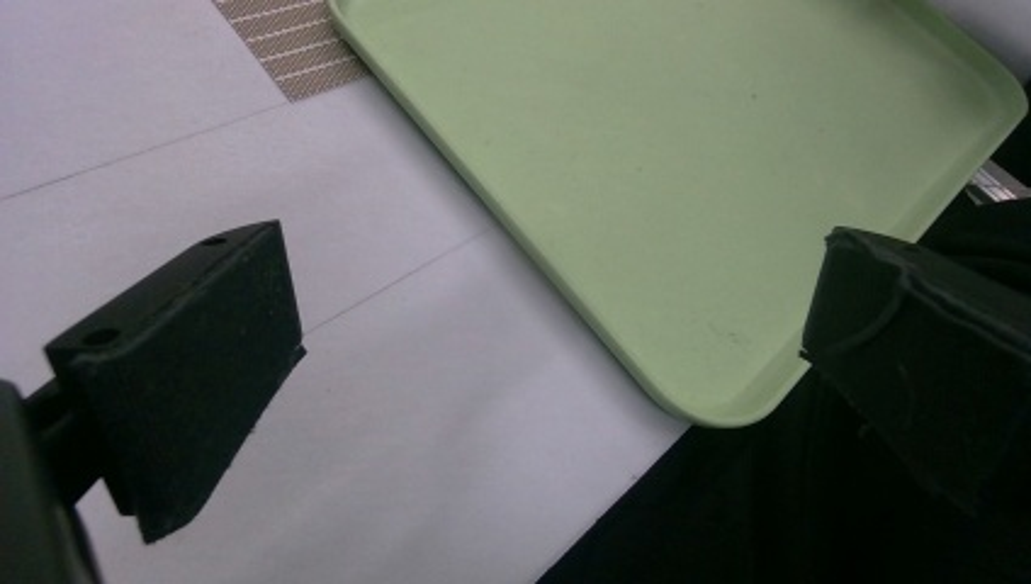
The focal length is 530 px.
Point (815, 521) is 0 millimeters above the table.
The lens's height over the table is 171 millimeters.
